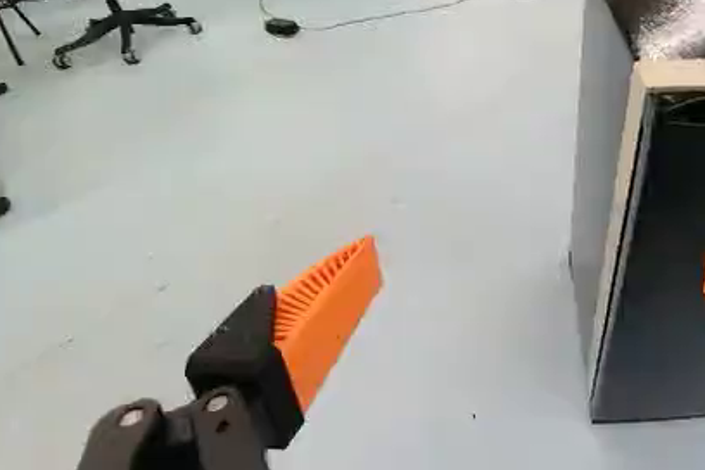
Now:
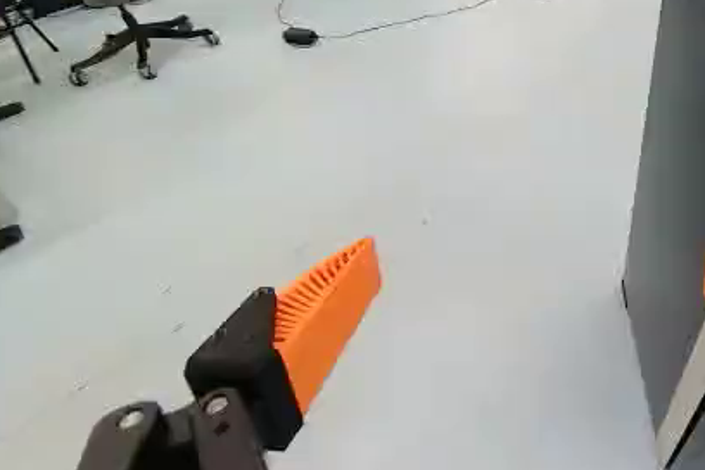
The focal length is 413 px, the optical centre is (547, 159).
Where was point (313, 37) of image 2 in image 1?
[295, 27]
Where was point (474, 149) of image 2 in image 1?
[444, 136]
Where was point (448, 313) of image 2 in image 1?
[411, 277]
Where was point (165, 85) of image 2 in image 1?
[148, 70]
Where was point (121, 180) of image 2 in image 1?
[107, 157]
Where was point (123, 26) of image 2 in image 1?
[107, 12]
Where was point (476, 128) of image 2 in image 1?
[447, 117]
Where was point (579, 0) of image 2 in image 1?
[553, 2]
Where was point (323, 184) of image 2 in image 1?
[301, 164]
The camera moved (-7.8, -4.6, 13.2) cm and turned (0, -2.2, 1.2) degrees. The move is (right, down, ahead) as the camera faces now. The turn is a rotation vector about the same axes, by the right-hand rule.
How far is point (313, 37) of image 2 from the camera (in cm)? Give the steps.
Same point in image 1: (295, 27)
Lens distortion: small
With the camera's turn undone = (295, 27) rotated by (0, 2.2, -1.2) degrees = (314, 35)
Parallax in y = 35 - 37 = -2 px, too small to triangulate
Estimated depth: about 216.5 cm
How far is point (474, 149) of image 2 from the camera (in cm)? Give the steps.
Same point in image 1: (444, 136)
Lens distortion: small
With the camera's turn undone = (444, 136) rotated by (0, 2.2, -1.2) degrees = (460, 138)
Parallax in x = 460 - 474 = -14 px
Pixels from centre = 460 - 547 = -87 px
Depth = (focal length * move right - pixels from centre * move ahead) / parallax = (413 * (-7.8) - (-87) * 13.2) / (-14) = (-3221.4 - (-1148.4)) / (-14) = -2073 / (-14) = 148.1 cm
